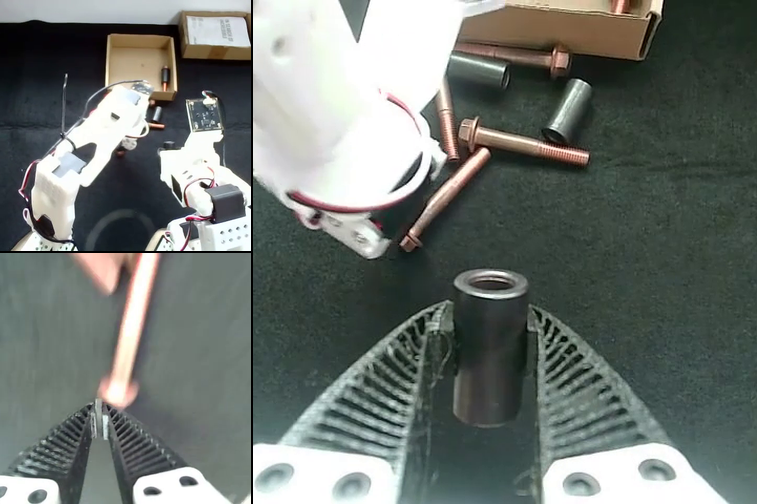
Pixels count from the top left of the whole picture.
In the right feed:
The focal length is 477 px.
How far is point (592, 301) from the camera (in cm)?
25.7
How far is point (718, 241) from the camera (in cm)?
25.5
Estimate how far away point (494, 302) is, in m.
0.11
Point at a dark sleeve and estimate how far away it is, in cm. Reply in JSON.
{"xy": [491, 356], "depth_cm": 11.8}
